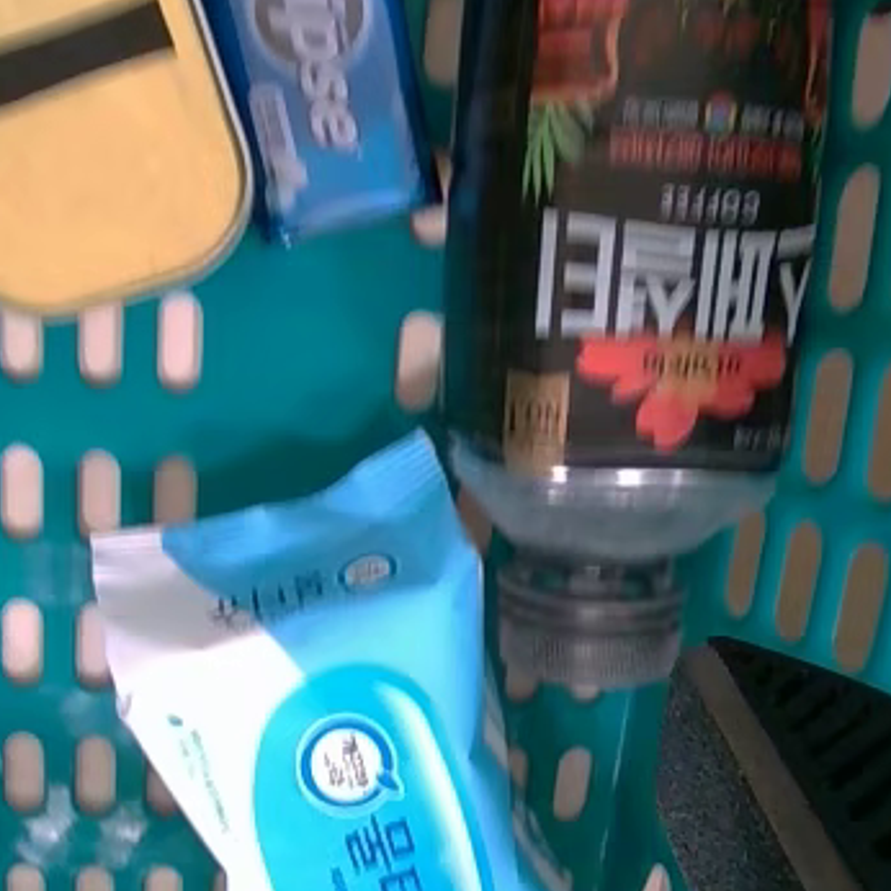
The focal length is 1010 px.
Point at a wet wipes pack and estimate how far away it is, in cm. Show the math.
Location: (384, 866)
Endpoints: (188, 824), (500, 725)
Size in the image = √((500 - 188)² + (824 - 725)²) = 327 px
Actual size ≈ 6.9 cm
Distance = focal length · actual size / size in the image = 1010 · 6.9 / 327 = 21.3 cm
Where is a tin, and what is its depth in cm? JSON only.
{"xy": [101, 196], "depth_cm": 17.5}
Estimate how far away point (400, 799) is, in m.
0.206
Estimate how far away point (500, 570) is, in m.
0.220
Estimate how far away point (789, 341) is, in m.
0.182
